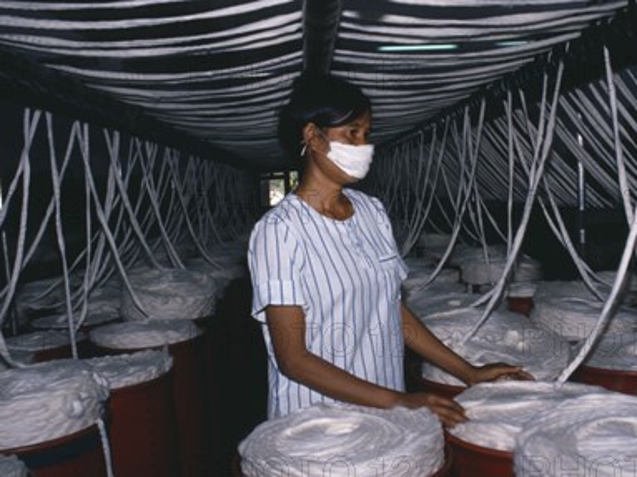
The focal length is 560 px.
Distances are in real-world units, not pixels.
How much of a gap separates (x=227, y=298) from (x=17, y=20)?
3074mm

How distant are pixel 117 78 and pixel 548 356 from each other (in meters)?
1.89

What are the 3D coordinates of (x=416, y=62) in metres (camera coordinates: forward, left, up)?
(2.24, -0.39, 0.70)

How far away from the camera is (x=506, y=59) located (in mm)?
2194

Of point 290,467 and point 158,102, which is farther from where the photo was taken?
point 158,102

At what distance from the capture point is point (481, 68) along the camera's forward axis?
2.38 metres

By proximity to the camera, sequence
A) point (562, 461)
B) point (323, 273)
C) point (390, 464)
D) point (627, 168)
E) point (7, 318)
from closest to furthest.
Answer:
1. point (562, 461)
2. point (390, 464)
3. point (323, 273)
4. point (627, 168)
5. point (7, 318)

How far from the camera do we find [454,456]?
1373 millimetres

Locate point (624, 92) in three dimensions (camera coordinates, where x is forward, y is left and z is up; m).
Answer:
(2.19, -1.22, 0.58)

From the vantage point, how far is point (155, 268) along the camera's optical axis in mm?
3836

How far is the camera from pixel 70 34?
1743 millimetres

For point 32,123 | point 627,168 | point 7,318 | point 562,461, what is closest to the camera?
point 562,461

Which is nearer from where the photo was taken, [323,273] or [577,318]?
[323,273]

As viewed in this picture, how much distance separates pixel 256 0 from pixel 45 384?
1.26 meters

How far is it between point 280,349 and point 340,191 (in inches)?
22.0

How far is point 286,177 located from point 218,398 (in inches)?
477

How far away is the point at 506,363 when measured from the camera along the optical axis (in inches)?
71.4

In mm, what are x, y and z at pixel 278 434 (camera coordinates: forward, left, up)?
(1393, 97, -486)

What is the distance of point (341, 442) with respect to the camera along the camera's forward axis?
1.30 metres

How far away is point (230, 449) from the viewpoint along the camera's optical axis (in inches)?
146

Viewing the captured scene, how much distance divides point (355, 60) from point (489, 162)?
2455 millimetres

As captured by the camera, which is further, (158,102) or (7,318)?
(7,318)

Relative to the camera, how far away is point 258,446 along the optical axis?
1345 mm
